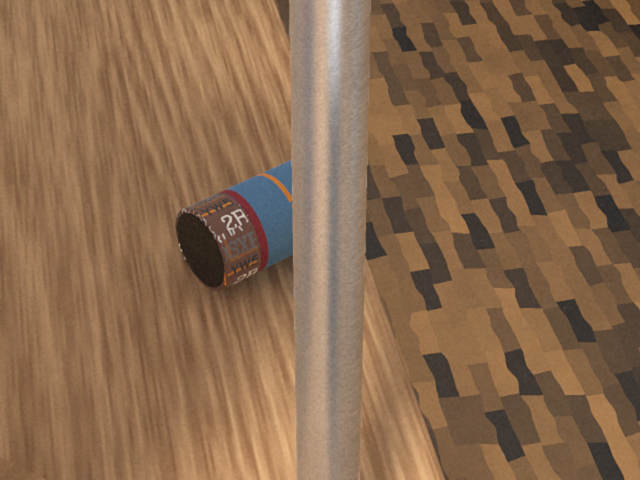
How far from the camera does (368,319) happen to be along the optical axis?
1.396 feet

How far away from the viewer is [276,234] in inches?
16.87

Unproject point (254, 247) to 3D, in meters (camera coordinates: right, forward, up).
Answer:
(-0.019, 0.425, -0.002)

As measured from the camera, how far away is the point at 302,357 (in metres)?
0.277

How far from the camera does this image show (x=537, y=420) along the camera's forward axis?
1.261 m

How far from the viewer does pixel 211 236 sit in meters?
0.420

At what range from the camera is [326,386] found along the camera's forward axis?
0.278 m

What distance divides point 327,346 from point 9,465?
127 mm

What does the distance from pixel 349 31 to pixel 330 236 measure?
40mm

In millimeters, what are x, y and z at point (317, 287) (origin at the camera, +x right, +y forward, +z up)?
(0, 264, -8)

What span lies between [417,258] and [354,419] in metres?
1.150

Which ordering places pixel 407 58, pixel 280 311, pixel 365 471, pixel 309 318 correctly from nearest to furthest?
pixel 309 318
pixel 365 471
pixel 280 311
pixel 407 58

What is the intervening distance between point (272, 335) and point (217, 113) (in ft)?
0.381

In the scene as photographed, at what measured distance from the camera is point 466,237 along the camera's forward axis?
1.460 metres

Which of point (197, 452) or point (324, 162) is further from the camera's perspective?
point (197, 452)

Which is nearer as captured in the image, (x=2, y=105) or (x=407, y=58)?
(x=2, y=105)

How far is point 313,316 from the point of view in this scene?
0.268 meters

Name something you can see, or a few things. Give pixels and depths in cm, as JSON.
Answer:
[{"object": "battery", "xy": [239, 229], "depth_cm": 42.2}]
